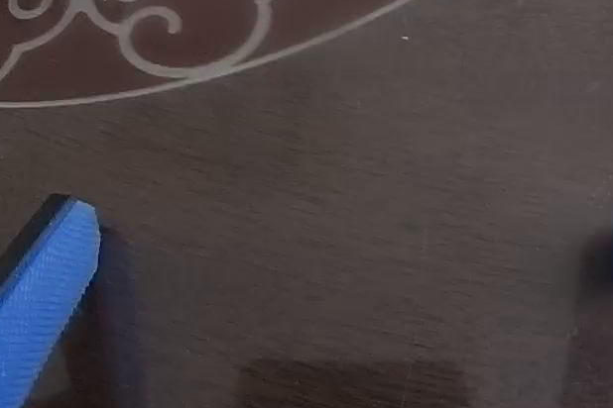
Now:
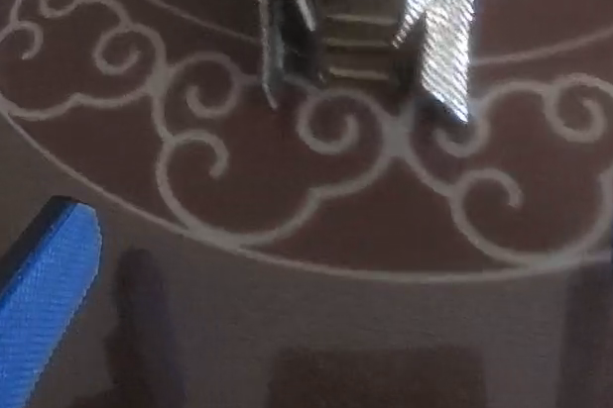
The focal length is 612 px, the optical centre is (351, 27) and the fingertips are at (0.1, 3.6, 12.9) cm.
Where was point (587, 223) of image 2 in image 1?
[242, 38]
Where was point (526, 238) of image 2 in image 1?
[184, 56]
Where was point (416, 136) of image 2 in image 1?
out of view
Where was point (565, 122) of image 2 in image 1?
out of view
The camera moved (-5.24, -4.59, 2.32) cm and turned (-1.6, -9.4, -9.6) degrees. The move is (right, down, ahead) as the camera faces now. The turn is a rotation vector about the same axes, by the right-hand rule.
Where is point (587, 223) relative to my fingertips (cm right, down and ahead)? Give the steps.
Match in image 1: (242, 38)
Lens distortion: too large to triangulate
Depth by eye ≈ 11.9 cm
Right of the camera ≈ 5.0 cm
Down from the camera ≈ 4.2 cm
Offset = (right, down, depth) - fingertips = (5.0, 4.2, 11.9) - (0.1, 3.6, 12.9) = (4.9, 0.6, -1.0) cm
Between the fingers? maybe
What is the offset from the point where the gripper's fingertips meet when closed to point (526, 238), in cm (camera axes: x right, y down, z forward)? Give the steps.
Match in image 1: (184, 56)
Lens distortion: too large to triangulate
Depth by eye ≈ 11.8 cm
Right of the camera ≈ 3.6 cm
Down from the camera ≈ 4.4 cm
Offset = (right, down, depth) - fingertips = (3.6, 4.4, 11.8) - (0.1, 3.6, 12.9) = (3.5, 0.8, -1.1) cm
Between the fingers? maybe
